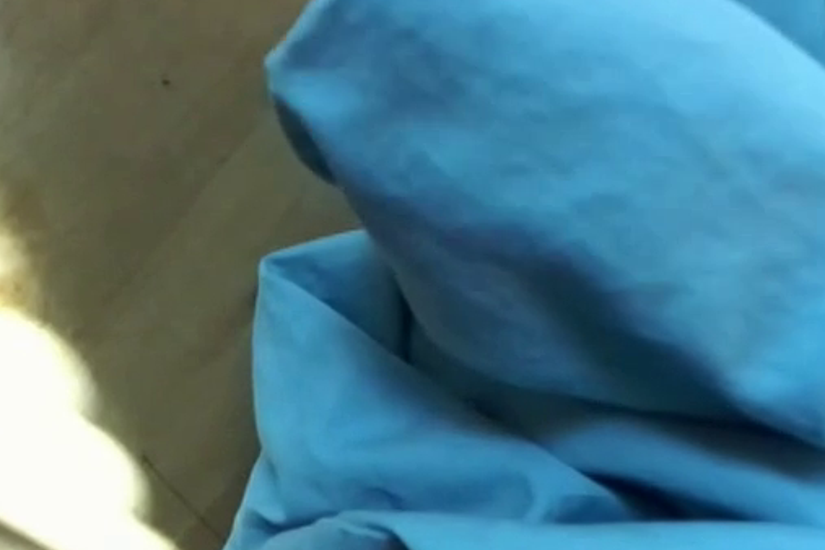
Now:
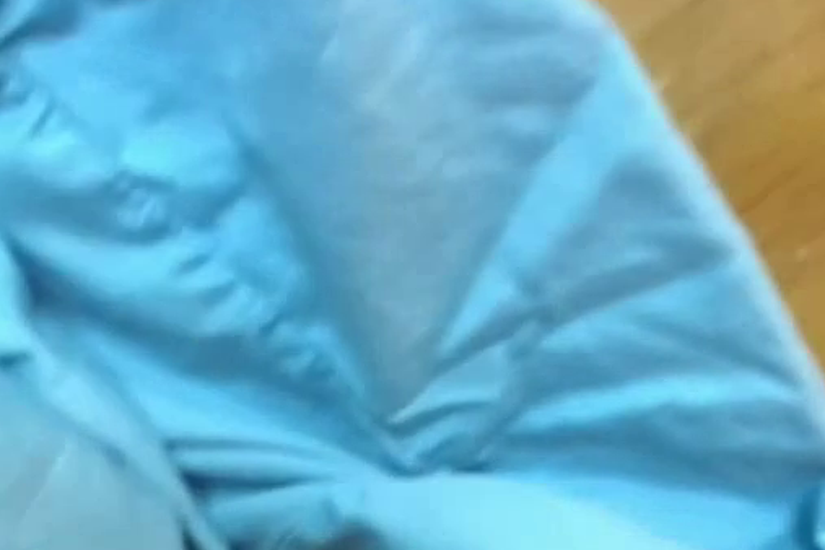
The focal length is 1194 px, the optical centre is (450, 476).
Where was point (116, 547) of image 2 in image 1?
out of view
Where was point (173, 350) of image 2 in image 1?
out of view
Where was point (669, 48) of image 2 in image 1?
out of view
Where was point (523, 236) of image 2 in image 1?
out of view
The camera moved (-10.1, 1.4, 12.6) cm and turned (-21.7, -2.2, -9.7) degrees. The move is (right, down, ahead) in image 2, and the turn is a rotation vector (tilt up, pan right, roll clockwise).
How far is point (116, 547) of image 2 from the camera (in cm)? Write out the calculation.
Match in image 1: out of view, so can't triangulate
Depth by eye ≈ 25.0 cm
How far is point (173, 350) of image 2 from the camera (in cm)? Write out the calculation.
Match in image 1: out of view, so can't triangulate
Depth by eye ≈ 26.6 cm
